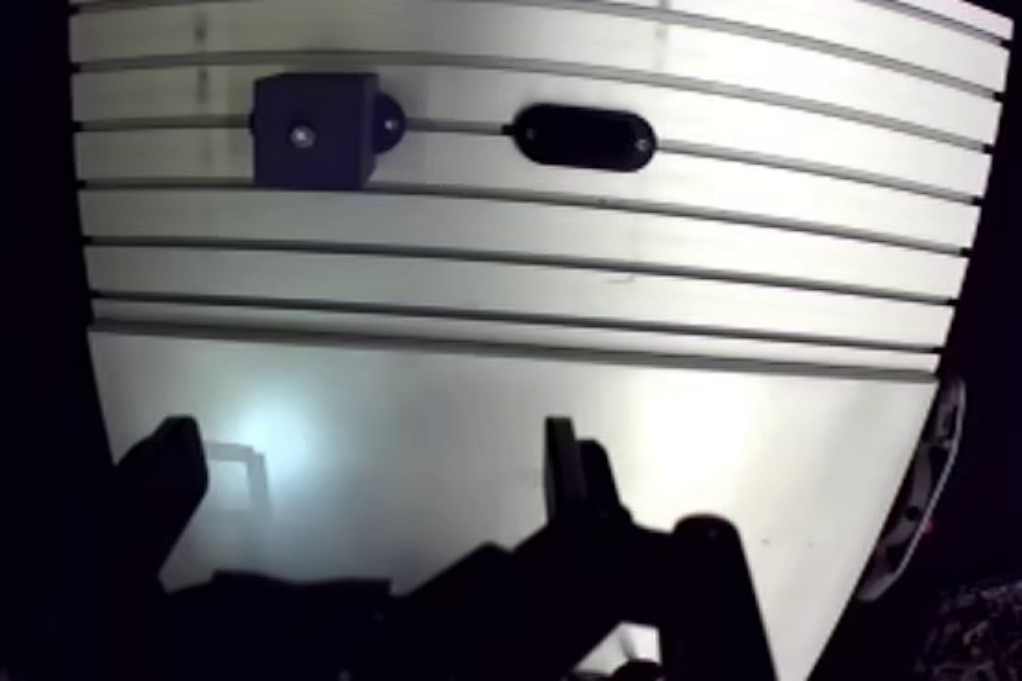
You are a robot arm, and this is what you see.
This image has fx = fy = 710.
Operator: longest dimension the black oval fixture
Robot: 109 millimeters.
